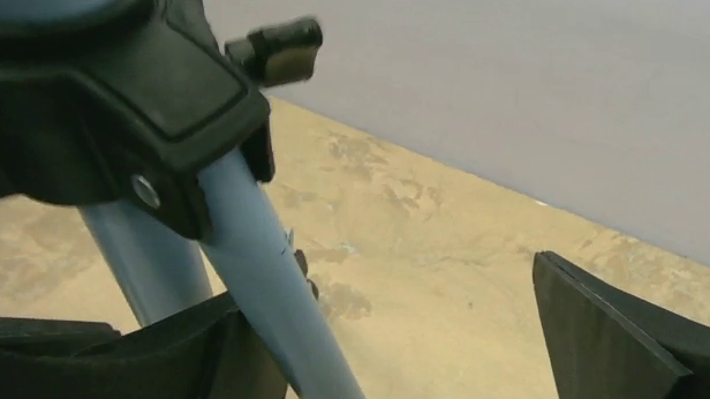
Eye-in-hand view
How far apart are the fingertips and the tripod leg at (264, 287)?
(A) 3.3 cm
(B) 6.4 cm
(C) 1.8 cm
(D) 0.9 cm
=> B
